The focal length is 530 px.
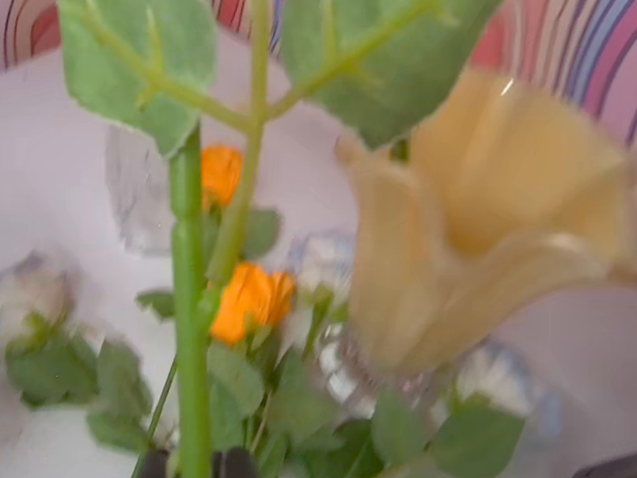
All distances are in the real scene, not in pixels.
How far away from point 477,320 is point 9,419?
1.076 ft

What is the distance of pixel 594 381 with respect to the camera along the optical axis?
0.506 m

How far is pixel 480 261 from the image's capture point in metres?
0.254

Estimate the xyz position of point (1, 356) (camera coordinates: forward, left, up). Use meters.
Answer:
(0.380, 0.246, -0.086)

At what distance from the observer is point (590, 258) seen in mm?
258

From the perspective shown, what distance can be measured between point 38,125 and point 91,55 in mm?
555

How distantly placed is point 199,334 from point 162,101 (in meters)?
0.040

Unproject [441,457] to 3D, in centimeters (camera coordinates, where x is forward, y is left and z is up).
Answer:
(39.3, -7.4, -13.2)

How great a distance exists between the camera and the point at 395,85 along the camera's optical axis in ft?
0.270

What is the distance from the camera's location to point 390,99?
0.083 m

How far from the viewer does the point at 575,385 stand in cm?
50.0

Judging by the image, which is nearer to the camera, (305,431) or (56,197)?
(305,431)

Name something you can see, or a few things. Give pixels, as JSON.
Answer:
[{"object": "yellow vase", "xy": [494, 212]}]

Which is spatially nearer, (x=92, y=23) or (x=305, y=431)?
(x=92, y=23)

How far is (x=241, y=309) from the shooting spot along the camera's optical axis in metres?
0.420

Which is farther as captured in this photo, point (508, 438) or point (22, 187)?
point (22, 187)

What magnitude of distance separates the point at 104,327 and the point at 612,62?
49.8cm

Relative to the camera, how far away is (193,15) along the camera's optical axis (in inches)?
3.16
